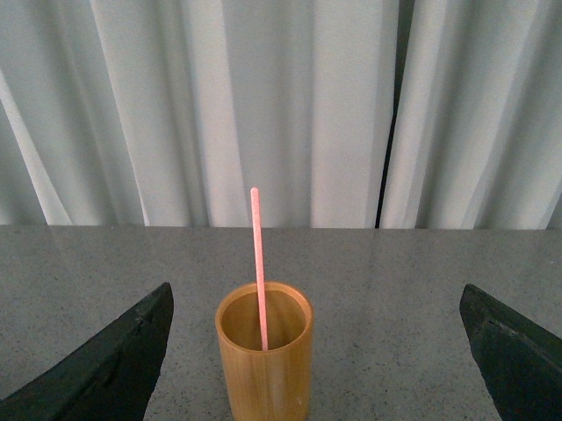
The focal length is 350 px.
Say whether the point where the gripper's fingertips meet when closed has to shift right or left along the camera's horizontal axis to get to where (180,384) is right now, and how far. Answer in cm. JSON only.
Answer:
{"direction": "left", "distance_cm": 11.6}

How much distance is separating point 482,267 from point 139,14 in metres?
0.63

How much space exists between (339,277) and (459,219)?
0.27 meters

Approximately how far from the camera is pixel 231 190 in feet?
2.00

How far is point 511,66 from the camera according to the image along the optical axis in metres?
0.49

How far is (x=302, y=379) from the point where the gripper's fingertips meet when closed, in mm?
222

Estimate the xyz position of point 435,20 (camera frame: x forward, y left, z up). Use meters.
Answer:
(0.463, -0.206, 0.260)

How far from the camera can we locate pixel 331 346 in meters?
0.41

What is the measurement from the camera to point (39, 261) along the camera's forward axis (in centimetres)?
56.2

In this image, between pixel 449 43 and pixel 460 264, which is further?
pixel 460 264

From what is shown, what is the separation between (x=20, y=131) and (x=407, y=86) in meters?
0.61

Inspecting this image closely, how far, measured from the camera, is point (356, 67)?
0.50 metres

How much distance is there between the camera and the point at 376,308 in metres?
0.47

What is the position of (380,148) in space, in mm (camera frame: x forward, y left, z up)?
(576, -163, 110)

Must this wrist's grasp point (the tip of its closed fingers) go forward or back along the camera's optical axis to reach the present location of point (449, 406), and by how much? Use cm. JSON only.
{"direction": "forward", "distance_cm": 24.6}

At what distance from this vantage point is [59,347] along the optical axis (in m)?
0.42

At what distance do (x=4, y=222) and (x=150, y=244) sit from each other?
32.0 cm

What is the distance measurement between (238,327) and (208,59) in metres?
0.38

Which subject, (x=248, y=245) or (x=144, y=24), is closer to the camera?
(x=144, y=24)

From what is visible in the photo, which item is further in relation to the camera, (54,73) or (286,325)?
(54,73)

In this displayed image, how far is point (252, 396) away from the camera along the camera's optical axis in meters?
0.28

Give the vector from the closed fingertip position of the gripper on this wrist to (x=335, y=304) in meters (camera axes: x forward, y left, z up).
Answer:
(0.374, -0.066, -0.100)

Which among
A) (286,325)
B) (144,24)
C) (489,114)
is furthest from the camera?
(489,114)

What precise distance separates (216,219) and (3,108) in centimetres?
38.5

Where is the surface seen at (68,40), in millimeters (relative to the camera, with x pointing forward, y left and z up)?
(536, 329, 270)

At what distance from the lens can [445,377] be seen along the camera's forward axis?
374mm

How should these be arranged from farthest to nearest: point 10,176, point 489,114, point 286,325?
point 10,176 → point 489,114 → point 286,325
